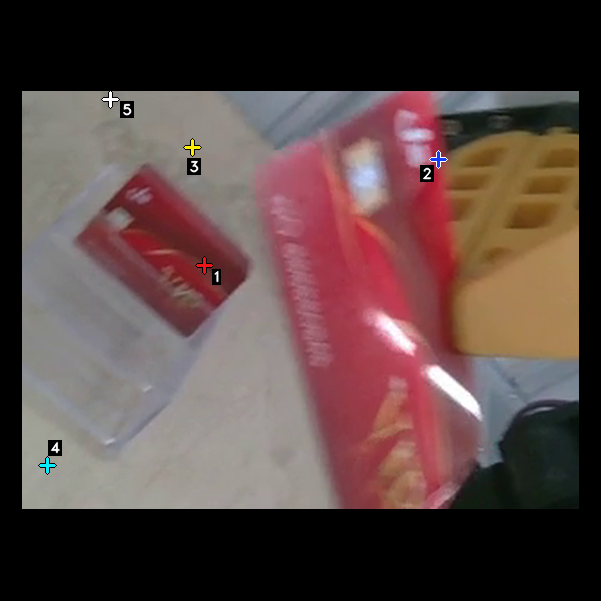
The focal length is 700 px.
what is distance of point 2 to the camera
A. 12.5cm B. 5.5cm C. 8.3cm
A
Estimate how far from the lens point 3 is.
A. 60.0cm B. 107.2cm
A
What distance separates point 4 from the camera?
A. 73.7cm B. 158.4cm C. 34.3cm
C
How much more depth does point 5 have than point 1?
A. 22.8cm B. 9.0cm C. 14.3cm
C
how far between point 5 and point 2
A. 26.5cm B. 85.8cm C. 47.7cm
C
